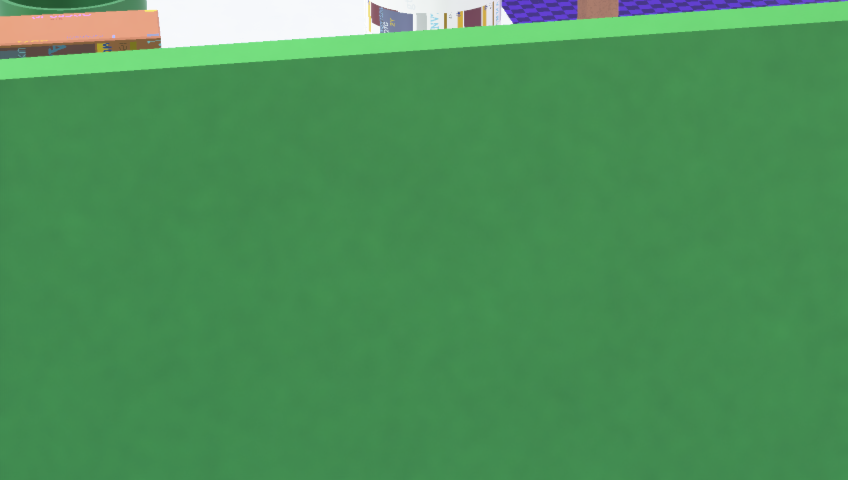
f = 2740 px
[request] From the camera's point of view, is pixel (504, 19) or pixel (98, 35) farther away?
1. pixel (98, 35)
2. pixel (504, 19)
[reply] 2
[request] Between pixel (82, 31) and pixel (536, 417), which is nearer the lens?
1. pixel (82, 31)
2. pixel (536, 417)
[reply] 2
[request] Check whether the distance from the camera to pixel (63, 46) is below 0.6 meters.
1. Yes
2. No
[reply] 2
